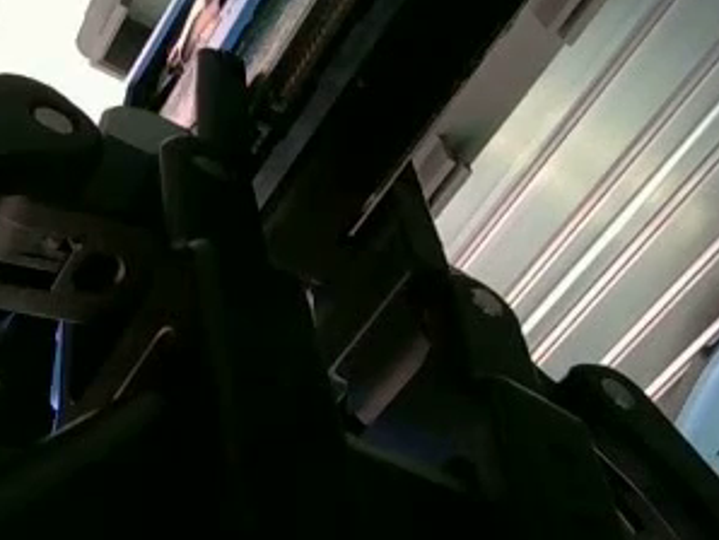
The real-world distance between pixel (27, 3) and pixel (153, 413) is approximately 0.407 m.
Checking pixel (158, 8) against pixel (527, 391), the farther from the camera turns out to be pixel (158, 8).
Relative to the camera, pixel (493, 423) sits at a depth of 0.102 m.
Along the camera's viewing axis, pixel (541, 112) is 0.501 m out.
